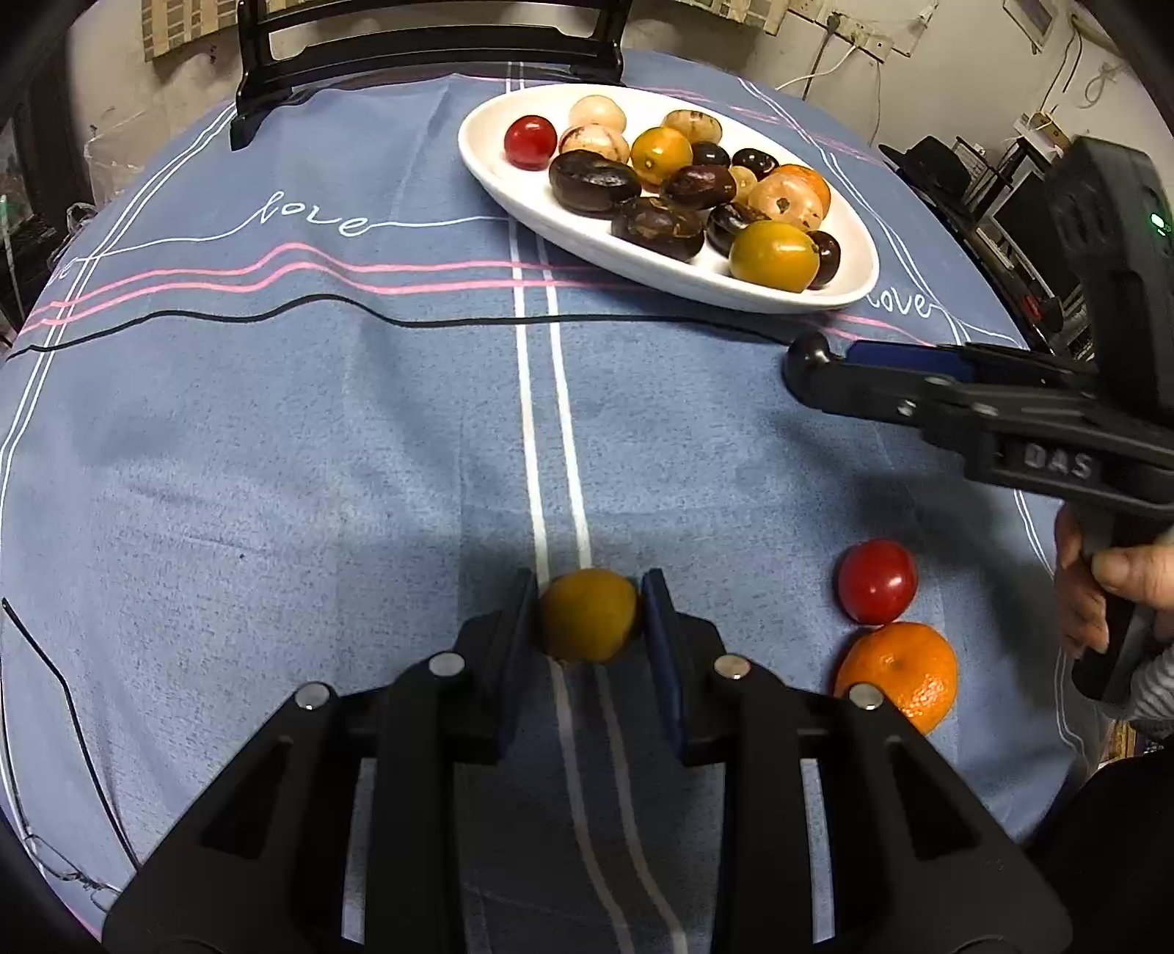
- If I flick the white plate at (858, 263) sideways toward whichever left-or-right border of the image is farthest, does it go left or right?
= left
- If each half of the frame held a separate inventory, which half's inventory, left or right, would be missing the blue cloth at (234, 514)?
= right
